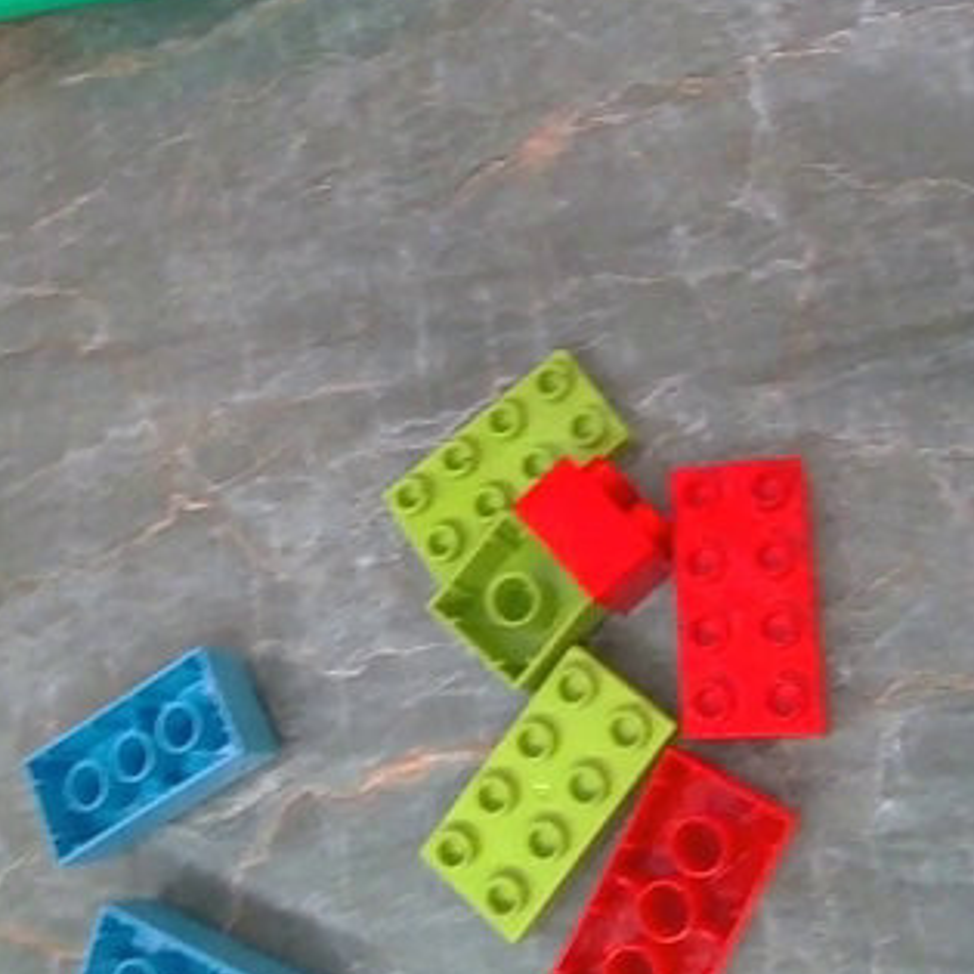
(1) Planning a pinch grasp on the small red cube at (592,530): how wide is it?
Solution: 0.037 m
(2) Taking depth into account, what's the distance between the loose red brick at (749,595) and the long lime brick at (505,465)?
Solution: 0.075 m
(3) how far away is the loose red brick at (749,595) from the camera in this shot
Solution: 0.279 m
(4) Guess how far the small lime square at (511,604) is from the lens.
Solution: 0.304 m
